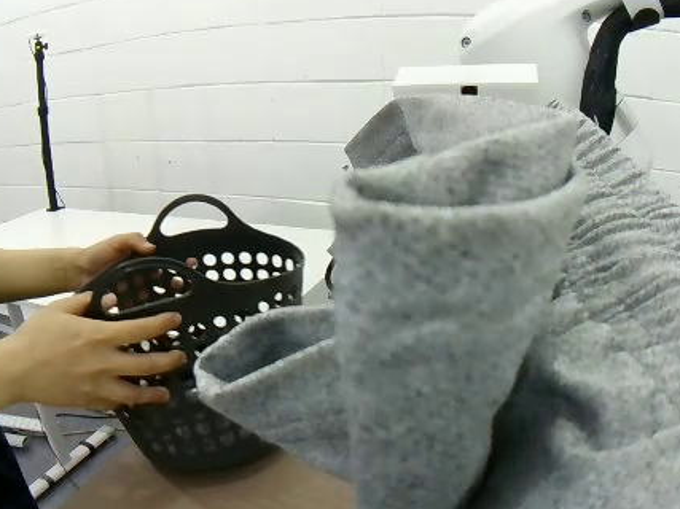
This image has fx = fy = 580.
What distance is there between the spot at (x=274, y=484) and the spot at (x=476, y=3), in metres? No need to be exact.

1.38 metres

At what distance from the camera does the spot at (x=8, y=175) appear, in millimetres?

2347 millimetres

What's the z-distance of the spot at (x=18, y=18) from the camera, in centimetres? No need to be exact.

205 centimetres

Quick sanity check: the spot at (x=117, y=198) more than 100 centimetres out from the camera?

yes

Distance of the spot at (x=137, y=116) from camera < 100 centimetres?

no

